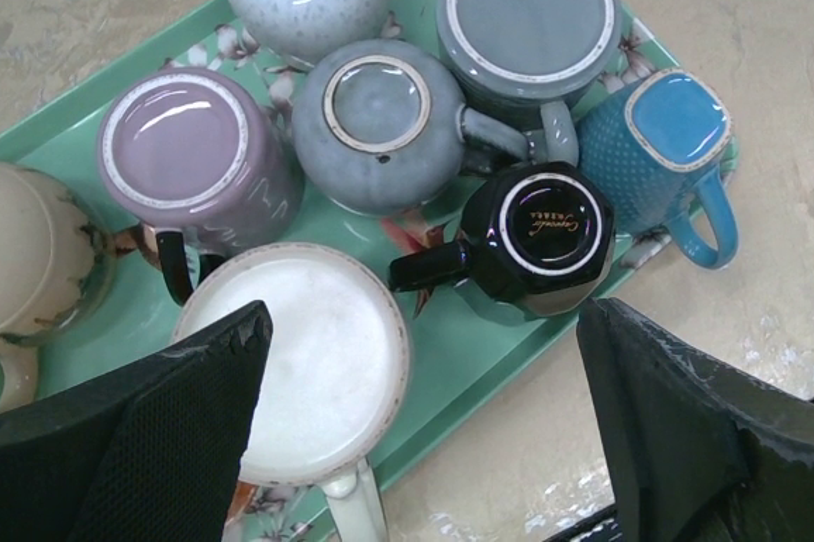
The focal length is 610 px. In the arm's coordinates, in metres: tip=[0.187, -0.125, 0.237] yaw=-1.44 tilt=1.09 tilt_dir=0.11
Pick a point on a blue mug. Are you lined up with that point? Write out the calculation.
Blue mug: at (652, 134)
Spot straight below the gripper: (436, 345)
Offset right in the image: about 0.101 m
Offset up in the image: about 0.097 m
Image right, in the arm's axes = (cos(yaw), sin(yaw)) = (cos(-1.44), sin(-1.44)) = (0.130, -0.991)
Image up, in the arm's axes = (-sin(yaw), cos(yaw)) = (0.991, 0.130)
Move = offset right * image right + offset up * image up = 0.101 * (0.130, -0.991) + 0.097 * (0.991, 0.130) = (0.109, -0.087) m
New position = tip + move = (0.187, -0.125) + (0.109, -0.087) = (0.296, -0.212) m
Distance to move = sqrt(0.109^2 + (-0.087)^2) = 0.139 m
Lined up (within 0.02 m)? 0.139 >= 0.02, so no
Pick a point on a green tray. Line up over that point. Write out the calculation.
Green tray: at (475, 351)
Spot straight below the gripper: (436, 345)
Offset right in the image: about 0.023 m
Offset up in the image: about -0.003 m
Image right, in the arm's axes = (cos(yaw), sin(yaw)) = (cos(-1.44), sin(-1.44)) = (0.130, -0.991)
Image up, in the arm's axes = (-sin(yaw), cos(yaw)) = (0.991, 0.130)
Move = offset right * image right + offset up * image up = 0.023 * (0.130, -0.991) + (-0.003) * (0.991, 0.130) = (0.000, -0.023) m
New position = tip + move = (0.187, -0.125) + (0.000, -0.023) = (0.187, -0.148) m
Distance to move = sqrt(0.000^2 + (-0.023)^2) = 0.023 m
Lined up to begin with (within 0.02 m)? 0.023 >= 0.02, so no
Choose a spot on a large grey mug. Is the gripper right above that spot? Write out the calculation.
Large grey mug: at (528, 7)
Spot straight below the gripper: (436, 345)
Offset right in the image: about 0.045 m
Offset up in the image: about 0.176 m
Image right, in the arm's axes = (cos(yaw), sin(yaw)) = (cos(-1.44), sin(-1.44)) = (0.130, -0.991)
Image up, in the arm's axes = (-sin(yaw), cos(yaw)) = (0.991, 0.130)
Move = offset right * image right + offset up * image up = 0.045 * (0.130, -0.991) + 0.176 * (0.991, 0.130) = (0.180, -0.022) m
New position = tip + move = (0.187, -0.125) + (0.180, -0.022) = (0.367, -0.147) m
Distance to move = sqrt(0.180^2 + (-0.022)^2) = 0.181 m
Lined up (within 0.02 m)? 0.181 >= 0.02, so no
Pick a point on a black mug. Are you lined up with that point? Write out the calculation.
Black mug: at (533, 245)
Spot straight below the gripper: (436, 345)
Offset right in the image: about 0.042 m
Offset up in the image: about 0.040 m
Image right, in the arm's axes = (cos(yaw), sin(yaw)) = (cos(-1.44), sin(-1.44)) = (0.130, -0.991)
Image up, in the arm's axes = (-sin(yaw), cos(yaw)) = (0.991, 0.130)
Move = offset right * image right + offset up * image up = 0.042 * (0.130, -0.991) + 0.040 * (0.991, 0.130) = (0.045, -0.036) m
New position = tip + move = (0.187, -0.125) + (0.045, -0.036) = (0.232, -0.161) m
Distance to move = sqrt(0.045^2 + (-0.036)^2) = 0.058 m
Lined up (within 0.02 m)? 0.058 >= 0.02, so no
